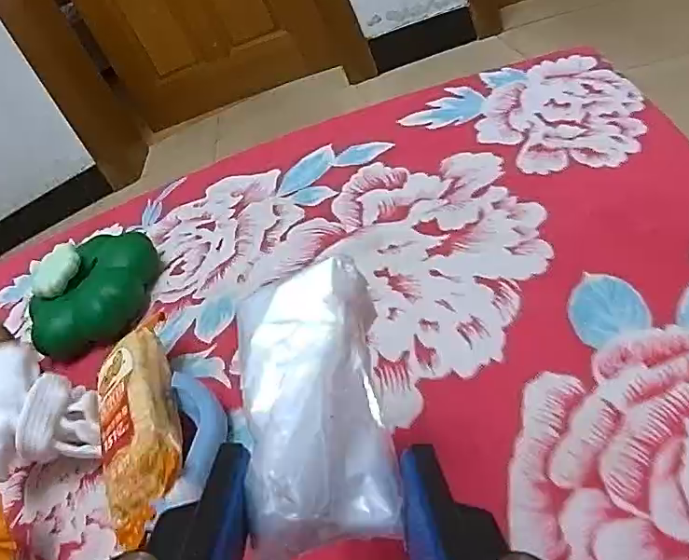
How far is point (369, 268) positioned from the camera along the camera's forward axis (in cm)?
27.0

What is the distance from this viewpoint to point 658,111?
28.4 cm

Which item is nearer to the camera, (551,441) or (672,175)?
(551,441)

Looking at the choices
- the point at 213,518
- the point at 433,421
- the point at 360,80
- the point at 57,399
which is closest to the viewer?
the point at 213,518

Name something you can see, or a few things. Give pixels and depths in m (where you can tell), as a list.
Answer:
- clear plastic bag (312, 405)
- table (670, 476): 0.152 m

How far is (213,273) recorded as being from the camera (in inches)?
12.51

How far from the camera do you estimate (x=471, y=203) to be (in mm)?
280

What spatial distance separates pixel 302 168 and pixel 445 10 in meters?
1.580

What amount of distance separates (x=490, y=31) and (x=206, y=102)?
41.78 inches

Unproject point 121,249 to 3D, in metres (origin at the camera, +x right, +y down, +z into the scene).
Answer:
(-0.134, -0.020, 0.328)

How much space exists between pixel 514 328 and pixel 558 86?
199 mm

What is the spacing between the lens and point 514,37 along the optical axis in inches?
66.33

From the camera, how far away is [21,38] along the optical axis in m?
1.482

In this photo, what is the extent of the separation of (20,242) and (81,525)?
2.079 metres

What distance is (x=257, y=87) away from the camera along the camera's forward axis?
2.007 m

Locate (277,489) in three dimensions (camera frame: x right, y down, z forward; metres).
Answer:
(-0.013, 0.041, 0.106)

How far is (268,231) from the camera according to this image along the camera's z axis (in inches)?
12.85

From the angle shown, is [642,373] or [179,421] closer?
[642,373]
